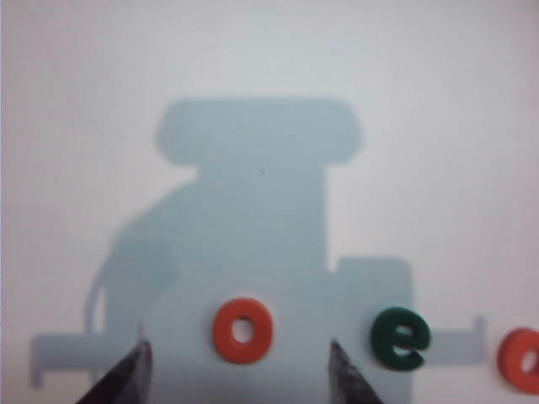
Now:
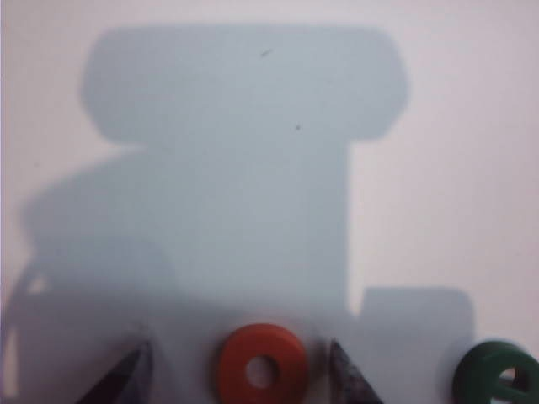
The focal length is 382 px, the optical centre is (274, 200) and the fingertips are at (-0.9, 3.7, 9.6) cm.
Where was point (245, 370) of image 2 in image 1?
[232, 326]
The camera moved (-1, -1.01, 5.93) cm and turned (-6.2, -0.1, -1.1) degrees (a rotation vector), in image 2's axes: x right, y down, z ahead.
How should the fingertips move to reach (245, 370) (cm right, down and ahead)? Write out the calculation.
In image 1: (232, 326)
Lens distortion: small
Corrected for the turn = (232, 326) rotated by (6.2, 0.1, 1.1) degrees = (232, 281)
Shift in y = 281 − 370 = -89 px
Pixels from centre = 281 − 200 = 81 px
Depth = (focal length × move down − pixels from centre × move ahead) ÷ shift = (382 × (-1.01) − 81 × 5.93) ÷ (-89) = (-385.82 − 480.33) ÷ (-89) = -866.15 ÷ (-89) = 9.7 cm
Right of the camera = (x − centre x) × depth ÷ focal length = (245 − 274) × 9.7 ÷ 382 = -0.7 cm
Down from the camera = (y − centre y) × depth ÷ focal length = (370 − 200) × 9.7 ÷ 382 = 4.3 cm
From the fingertips = (right, down, depth) − fingertips = (-0.7, 4.3, 9.7) − (-0.9, 3.7, 9.6) = (0.2, 0.6, 0.1) cm
Between the fingers? yes
